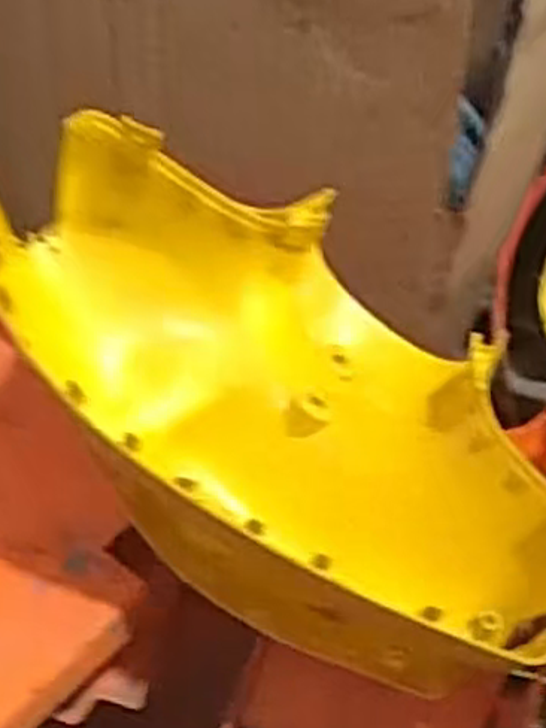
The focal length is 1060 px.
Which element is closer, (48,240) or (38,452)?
(48,240)

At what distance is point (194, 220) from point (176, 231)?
0.034ft

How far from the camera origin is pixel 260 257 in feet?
1.76

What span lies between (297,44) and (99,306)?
20.3 centimetres

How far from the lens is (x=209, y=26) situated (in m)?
0.62

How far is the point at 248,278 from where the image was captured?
54.0cm

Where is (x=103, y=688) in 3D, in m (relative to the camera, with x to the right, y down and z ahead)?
(-0.091, 0.172, 0.548)

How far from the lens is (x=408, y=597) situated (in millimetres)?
487

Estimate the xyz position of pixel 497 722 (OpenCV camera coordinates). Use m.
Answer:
(0.111, 0.177, 0.502)

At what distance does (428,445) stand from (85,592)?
187 mm

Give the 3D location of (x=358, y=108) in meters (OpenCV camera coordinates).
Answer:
(0.052, -0.152, 0.673)

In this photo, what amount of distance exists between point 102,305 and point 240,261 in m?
0.07

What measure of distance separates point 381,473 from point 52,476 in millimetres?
188

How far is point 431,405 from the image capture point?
1.839 feet

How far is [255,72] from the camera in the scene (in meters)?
0.64

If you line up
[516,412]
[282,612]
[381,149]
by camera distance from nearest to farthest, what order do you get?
[282,612]
[381,149]
[516,412]

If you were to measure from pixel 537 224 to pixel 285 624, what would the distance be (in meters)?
0.54

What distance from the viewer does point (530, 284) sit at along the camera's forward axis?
0.96 meters

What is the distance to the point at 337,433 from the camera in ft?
1.75

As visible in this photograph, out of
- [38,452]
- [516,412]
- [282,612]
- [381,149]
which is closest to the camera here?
[282,612]

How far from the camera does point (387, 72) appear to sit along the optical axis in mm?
651

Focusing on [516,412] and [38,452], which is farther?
[516,412]
